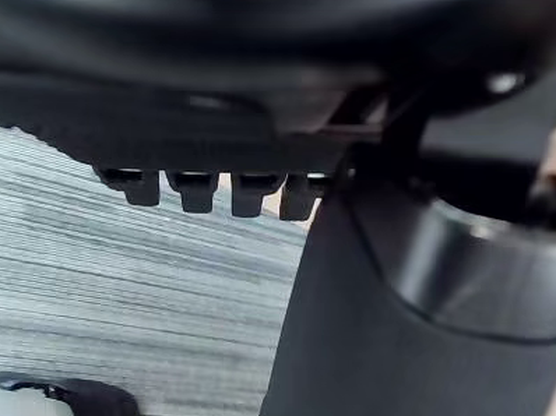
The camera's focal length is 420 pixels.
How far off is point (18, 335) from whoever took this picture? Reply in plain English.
Looking through the camera, point (18, 335) is about 18.2 in away.

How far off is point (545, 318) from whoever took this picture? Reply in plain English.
Looking through the camera, point (545, 318) is about 1.7 in away.

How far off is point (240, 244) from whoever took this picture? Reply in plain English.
Looking through the camera, point (240, 244) is about 25.0 in away.

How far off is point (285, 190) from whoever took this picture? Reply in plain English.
Looking through the camera, point (285, 190) is about 4.7 in away.

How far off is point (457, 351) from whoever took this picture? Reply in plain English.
Looking through the camera, point (457, 351) is about 1.7 in away.

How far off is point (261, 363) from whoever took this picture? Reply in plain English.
Looking through the camera, point (261, 363) is about 23.6 in away.

